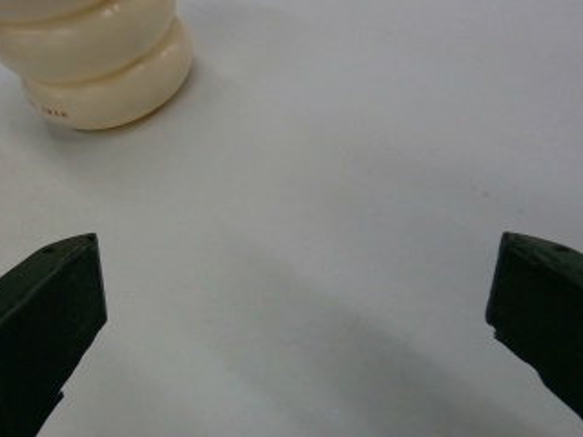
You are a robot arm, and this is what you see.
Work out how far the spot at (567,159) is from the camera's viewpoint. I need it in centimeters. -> 18.4
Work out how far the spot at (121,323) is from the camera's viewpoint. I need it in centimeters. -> 15.3
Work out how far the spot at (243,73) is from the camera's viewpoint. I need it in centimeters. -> 24.1
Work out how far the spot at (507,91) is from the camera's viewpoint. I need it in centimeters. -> 21.2
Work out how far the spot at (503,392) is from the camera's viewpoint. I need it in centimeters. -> 13.2
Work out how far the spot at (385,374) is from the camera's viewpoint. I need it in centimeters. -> 13.7
